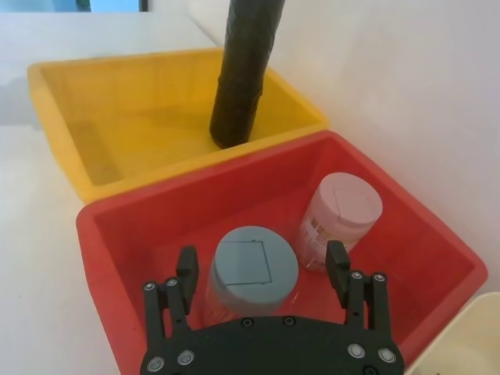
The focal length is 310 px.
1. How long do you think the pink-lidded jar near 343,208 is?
~8.5 centimeters.
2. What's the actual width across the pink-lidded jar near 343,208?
~4.6 centimeters.
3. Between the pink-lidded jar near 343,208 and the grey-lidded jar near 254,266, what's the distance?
~8.4 centimeters.
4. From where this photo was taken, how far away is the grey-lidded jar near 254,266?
~17.2 centimeters.
